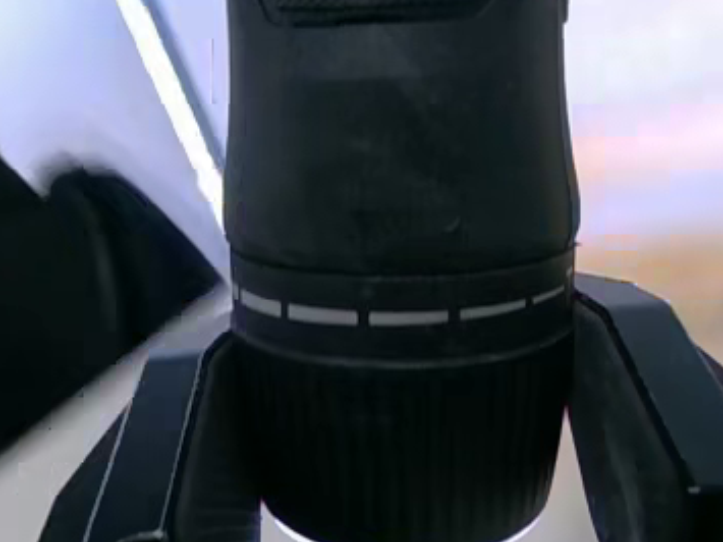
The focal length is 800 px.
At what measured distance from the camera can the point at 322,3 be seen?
0.234 ft

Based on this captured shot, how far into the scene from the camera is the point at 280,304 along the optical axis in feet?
0.259

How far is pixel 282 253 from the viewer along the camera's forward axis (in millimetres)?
78

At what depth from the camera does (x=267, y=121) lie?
0.077m

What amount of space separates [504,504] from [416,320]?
2.7cm

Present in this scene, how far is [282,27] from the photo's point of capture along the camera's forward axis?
0.074 m

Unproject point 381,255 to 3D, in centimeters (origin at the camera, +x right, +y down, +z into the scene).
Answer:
(0.2, -0.1, 7.4)

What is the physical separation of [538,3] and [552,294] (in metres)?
0.028

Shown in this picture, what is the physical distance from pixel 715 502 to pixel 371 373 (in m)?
0.031

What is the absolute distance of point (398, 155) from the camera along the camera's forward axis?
0.073 m

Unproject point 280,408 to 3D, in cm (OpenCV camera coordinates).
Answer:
(-0.8, 1.4, 8.2)

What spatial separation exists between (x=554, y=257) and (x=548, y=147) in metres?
0.011

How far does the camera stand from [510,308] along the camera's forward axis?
77 mm

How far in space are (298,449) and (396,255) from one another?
0.024 m

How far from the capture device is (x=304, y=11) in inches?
2.84

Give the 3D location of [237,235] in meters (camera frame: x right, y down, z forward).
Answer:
(-0.013, -0.004, 0.084)

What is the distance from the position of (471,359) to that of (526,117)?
0.024 m

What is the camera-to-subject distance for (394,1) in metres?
0.070
